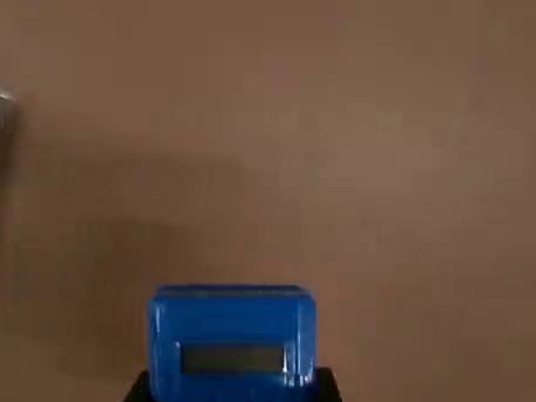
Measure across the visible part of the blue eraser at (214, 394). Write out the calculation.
Real span ≈ 4.7 cm
Edge pixels: (152, 394), (314, 394)
Span in pixels = 314 - 152 = 162 px
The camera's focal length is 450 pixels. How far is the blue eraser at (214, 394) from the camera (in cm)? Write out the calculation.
Distance = focal length × real span / span in pixels = 450 × 4.7 / 162 = 13.1 cm
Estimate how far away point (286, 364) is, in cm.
12.8
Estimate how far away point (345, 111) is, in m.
0.31
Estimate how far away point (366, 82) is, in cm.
30.4
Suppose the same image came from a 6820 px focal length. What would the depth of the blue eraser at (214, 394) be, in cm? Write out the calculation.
Distance = focal length × real span / span in pixels = 6820 × 4.7 / 162 = 197.9 cm
